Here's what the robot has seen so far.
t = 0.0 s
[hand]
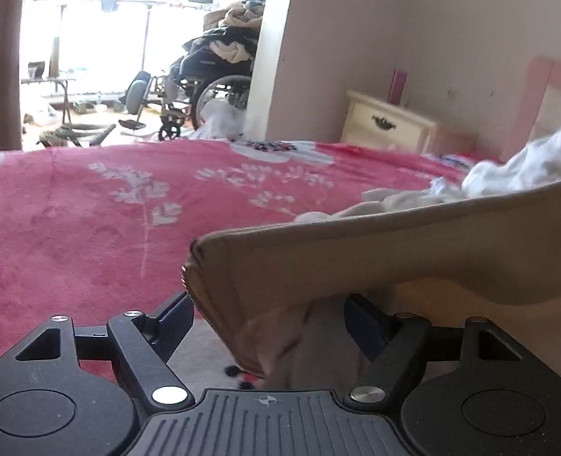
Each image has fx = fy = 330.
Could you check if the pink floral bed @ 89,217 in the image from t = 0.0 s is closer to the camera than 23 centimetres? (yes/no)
No.
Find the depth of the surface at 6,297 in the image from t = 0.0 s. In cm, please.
20.2 centimetres.
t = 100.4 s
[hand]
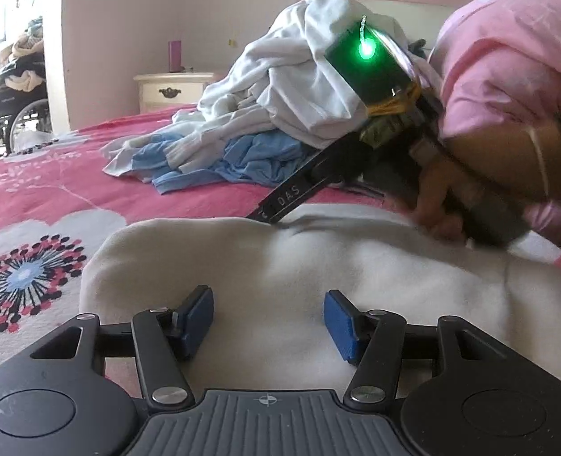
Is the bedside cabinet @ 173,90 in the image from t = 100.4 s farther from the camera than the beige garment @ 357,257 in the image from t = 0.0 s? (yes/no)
Yes.
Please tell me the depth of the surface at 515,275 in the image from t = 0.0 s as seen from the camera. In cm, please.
11.9 centimetres.
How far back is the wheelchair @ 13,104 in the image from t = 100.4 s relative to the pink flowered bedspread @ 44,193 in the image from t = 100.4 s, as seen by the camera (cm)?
104.2 centimetres.
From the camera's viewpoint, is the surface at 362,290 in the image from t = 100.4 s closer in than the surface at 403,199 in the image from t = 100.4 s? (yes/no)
Yes.
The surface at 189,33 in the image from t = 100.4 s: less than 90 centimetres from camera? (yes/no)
No.
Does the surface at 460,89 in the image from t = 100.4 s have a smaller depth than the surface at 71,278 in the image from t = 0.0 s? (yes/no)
No.
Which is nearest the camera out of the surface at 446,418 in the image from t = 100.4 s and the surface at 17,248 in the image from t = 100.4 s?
The surface at 446,418 in the image from t = 100.4 s.
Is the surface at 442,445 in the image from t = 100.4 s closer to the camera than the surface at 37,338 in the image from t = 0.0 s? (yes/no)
Yes.
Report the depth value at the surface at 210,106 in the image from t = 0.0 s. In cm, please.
173.1 centimetres.
